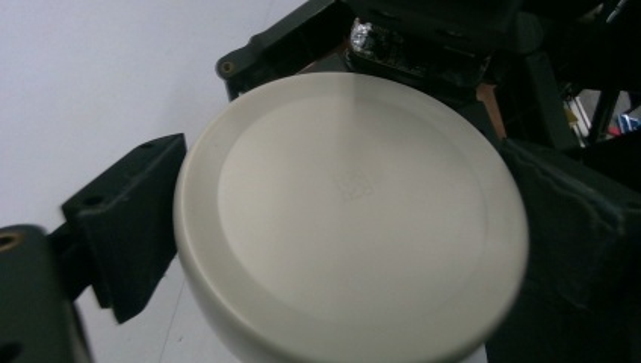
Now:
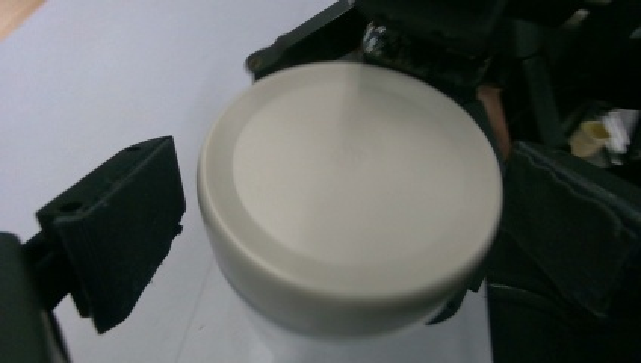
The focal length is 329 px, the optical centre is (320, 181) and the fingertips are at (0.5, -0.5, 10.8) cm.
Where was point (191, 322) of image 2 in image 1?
[169, 334]
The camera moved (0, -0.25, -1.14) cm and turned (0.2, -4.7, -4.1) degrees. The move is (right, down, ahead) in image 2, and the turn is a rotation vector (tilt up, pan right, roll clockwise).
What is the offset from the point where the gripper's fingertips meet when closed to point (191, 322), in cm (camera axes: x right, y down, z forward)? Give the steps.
In image 1: (169, 334)
Lens distortion: small
Corrected for the turn = (169, 334) rotated by (-0.2, 4.7, 4.1) degrees = (190, 320)
Parallax in y = 320 - 322 = -2 px, too small to triangulate
Depth by eye ≈ 21.7 cm
Right of the camera = (x - centre x) · depth / focal length = (191 - 320) · 21.7 / 329 = -8.5 cm
Down from the camera = (y - centre y) · depth / focal length = (322 - 181) · 21.7 / 329 = 9.3 cm
From the fingertips = (right, down, depth) - fingertips = (-8.5, 9.3, 21.7) - (0.5, -0.5, 10.8) = (-9.0, 9.8, 10.9) cm
Would closing now pinch that exact spot? no
